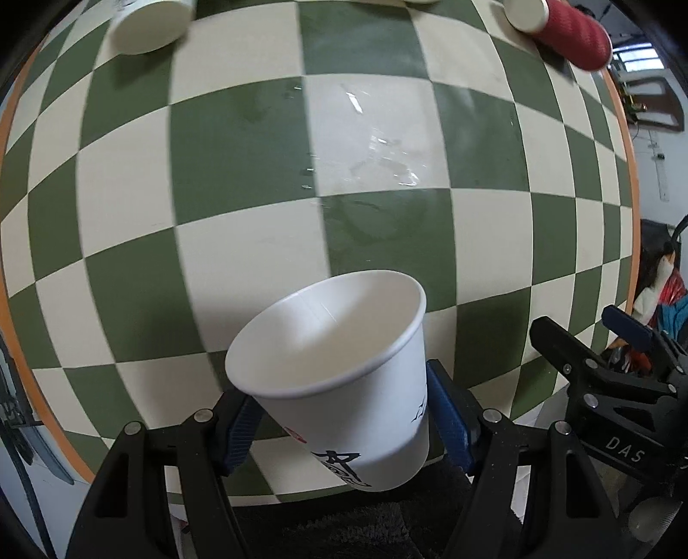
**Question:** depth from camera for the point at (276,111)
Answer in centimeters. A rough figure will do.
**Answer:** Measured from the camera, the point at (276,111) is 12 cm away.

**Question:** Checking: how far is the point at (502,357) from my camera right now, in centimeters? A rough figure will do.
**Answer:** Relative to the camera, the point at (502,357) sits at a depth of 20 cm.

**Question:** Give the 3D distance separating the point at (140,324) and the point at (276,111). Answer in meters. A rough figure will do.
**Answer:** From the point at (140,324) to the point at (276,111) it is 0.15 m.

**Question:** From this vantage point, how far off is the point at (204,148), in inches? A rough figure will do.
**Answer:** The camera sees the point at (204,148) at a depth of 5 in.

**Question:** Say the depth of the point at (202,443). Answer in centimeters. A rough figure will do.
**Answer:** Along the camera's viewing axis, the point at (202,443) is 6 cm out.

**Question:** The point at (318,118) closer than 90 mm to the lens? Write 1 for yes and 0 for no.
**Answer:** 0

